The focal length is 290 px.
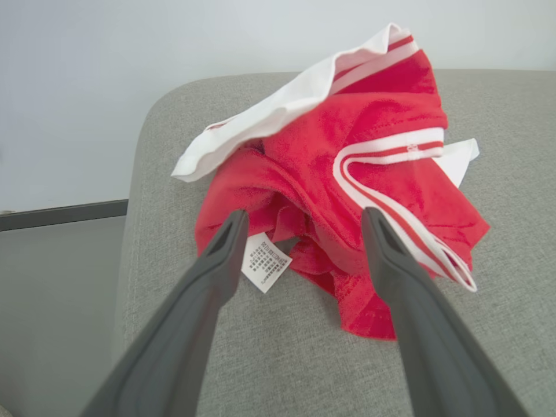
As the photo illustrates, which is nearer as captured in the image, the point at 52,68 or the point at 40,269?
the point at 52,68

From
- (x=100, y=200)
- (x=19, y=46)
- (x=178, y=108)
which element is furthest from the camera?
(x=100, y=200)

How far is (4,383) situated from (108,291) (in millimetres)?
181

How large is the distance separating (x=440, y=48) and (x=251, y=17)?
29.9 centimetres

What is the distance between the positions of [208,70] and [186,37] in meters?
0.053

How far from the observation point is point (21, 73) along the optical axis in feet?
1.282

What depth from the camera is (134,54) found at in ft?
1.284

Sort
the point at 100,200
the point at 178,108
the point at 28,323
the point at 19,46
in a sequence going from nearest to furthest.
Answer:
the point at 178,108 < the point at 19,46 < the point at 28,323 < the point at 100,200

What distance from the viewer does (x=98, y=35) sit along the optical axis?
0.366 metres

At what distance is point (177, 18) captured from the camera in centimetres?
36.2

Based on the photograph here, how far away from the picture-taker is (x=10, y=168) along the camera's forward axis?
0.514m

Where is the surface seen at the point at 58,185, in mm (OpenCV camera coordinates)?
(-428, -45, 563)

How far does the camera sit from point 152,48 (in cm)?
38.9

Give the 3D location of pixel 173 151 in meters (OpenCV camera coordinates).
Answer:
(-0.084, -0.046, 0.234)

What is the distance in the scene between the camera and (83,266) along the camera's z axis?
0.518 meters

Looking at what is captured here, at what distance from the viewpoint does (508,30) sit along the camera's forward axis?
0.429 meters

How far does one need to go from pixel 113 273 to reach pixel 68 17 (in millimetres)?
392

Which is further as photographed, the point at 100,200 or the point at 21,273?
the point at 100,200

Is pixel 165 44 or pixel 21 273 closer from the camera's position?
pixel 165 44

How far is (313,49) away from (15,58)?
0.405 meters

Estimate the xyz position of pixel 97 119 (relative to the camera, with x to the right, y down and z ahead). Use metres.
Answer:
(-0.291, -0.144, 0.465)

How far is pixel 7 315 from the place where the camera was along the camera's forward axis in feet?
1.505

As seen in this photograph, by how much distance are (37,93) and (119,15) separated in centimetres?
18.3
